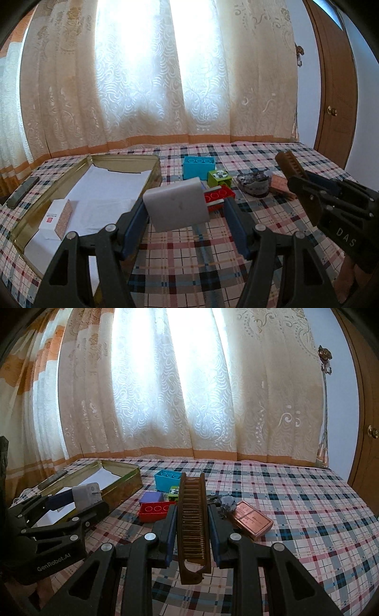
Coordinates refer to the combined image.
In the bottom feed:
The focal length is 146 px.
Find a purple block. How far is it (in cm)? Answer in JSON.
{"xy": [152, 497], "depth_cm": 26.9}
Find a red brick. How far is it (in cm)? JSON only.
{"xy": [155, 510], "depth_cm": 23.1}
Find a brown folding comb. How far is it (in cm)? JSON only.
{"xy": [192, 516], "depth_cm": 10.7}
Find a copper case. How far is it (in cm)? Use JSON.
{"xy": [252, 519], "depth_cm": 20.1}
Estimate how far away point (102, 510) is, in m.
0.13
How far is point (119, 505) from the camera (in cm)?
27.5
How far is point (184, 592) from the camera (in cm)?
12.2
